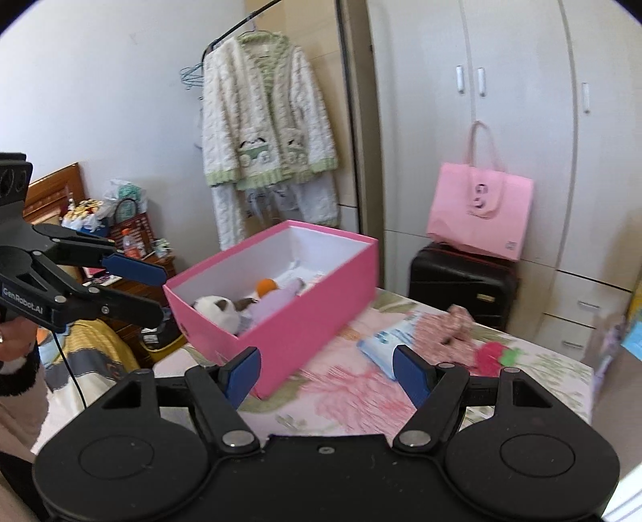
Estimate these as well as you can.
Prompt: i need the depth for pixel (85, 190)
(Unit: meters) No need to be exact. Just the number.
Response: 1.06

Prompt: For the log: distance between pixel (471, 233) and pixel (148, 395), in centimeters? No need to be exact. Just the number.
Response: 94

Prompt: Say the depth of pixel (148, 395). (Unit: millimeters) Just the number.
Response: 69

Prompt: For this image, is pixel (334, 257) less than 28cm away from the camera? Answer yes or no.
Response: No

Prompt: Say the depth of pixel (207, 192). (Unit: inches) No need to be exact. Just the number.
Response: 62

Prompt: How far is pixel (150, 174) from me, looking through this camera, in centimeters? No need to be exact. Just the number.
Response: 130

